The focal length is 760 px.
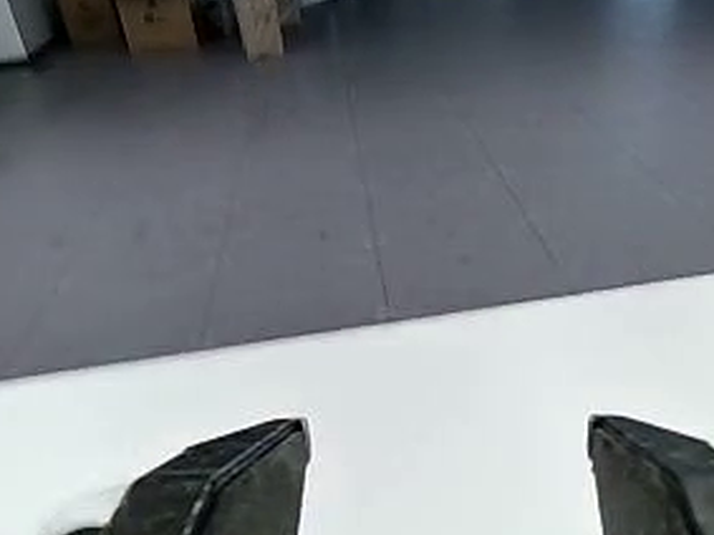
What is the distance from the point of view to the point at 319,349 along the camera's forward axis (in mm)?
440

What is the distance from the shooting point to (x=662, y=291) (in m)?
0.453

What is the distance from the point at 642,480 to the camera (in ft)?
0.239

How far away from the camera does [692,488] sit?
0.066m

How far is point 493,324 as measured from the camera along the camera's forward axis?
0.445m

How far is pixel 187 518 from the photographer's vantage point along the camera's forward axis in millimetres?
69

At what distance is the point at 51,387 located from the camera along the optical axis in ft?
1.437
